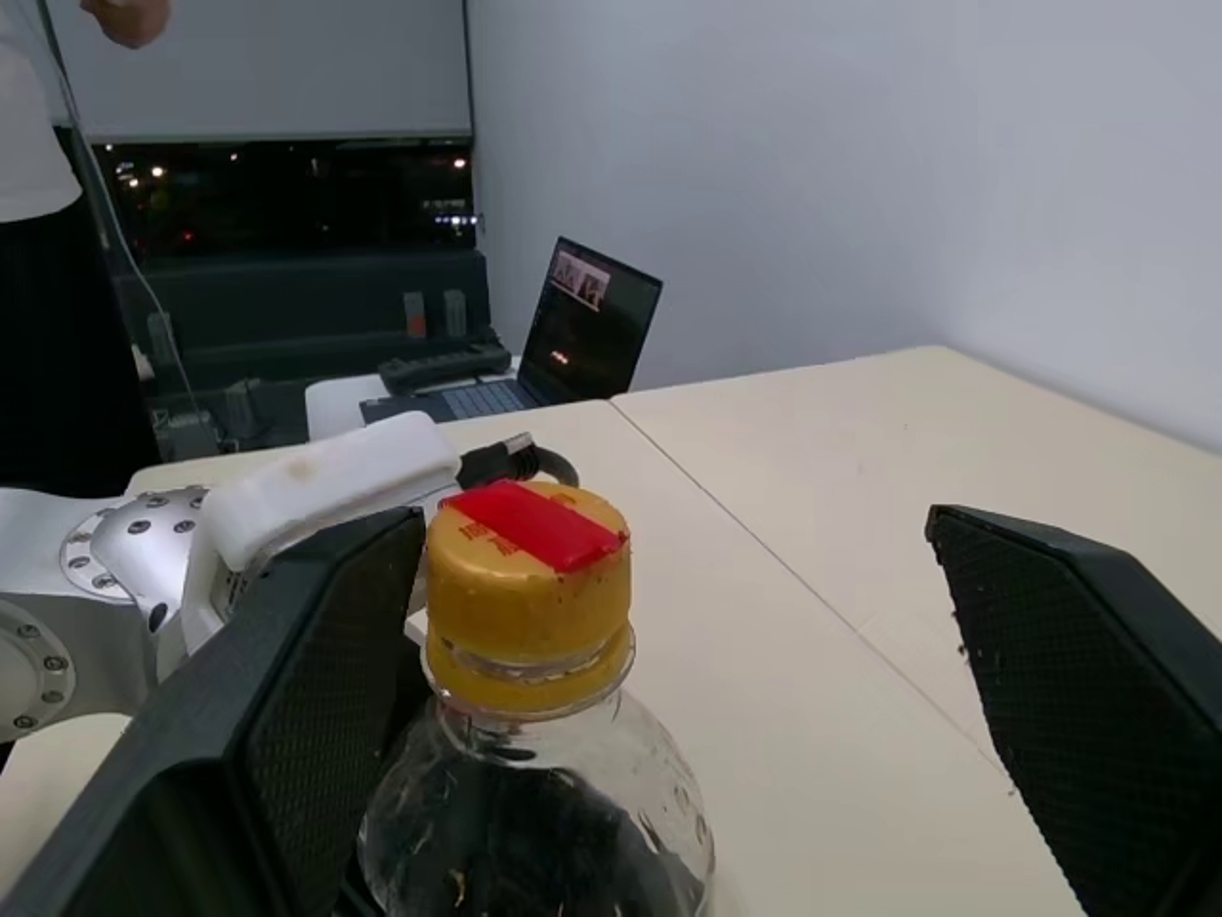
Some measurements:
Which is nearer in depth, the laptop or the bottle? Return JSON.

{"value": "bottle"}

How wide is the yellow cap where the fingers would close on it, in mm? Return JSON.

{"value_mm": 26}

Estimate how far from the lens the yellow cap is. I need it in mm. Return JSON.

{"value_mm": 92}

